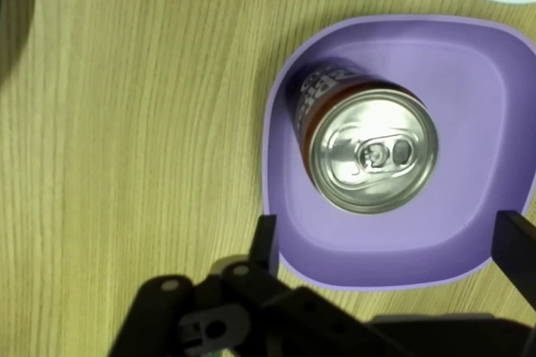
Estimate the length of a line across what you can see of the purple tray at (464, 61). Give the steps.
Real span: about 19.0 cm
Edges: (407, 15), (407, 287)
Span in pixels = 287 - 15 = 272 px
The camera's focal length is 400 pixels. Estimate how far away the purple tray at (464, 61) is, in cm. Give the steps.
Depth = focal length * real span / span in pixels = 400 * 19.0 / 272 = 27.9 cm
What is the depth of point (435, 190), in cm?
30.0
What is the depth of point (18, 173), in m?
0.255
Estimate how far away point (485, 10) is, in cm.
25.1
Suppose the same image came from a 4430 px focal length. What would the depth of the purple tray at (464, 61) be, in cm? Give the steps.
Depth = focal length * real span / span in pixels = 4430 * 19.0 / 272 = 309.4 cm
